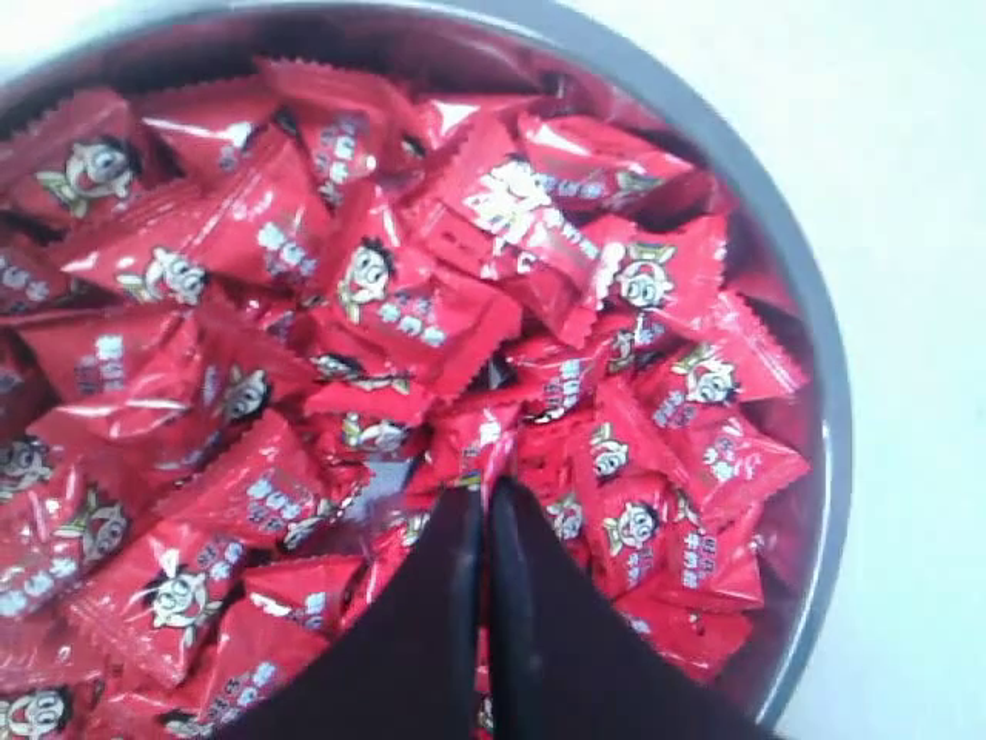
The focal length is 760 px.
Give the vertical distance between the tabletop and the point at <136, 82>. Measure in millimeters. ~25 millimeters.
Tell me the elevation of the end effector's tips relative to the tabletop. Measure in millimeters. ~72 millimeters.
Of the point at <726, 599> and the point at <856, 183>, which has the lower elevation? The point at <856, 183>.
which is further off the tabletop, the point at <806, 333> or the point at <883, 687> The point at <806, 333>.
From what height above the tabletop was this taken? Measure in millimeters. ~176 millimeters.
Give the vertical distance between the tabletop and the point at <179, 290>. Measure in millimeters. ~19 millimeters.
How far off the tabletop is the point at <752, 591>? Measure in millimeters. ~30 millimeters.
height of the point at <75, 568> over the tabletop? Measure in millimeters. ~28 millimeters.
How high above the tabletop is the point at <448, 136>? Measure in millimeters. ~21 millimeters.
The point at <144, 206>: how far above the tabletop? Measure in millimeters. ~18 millimeters.
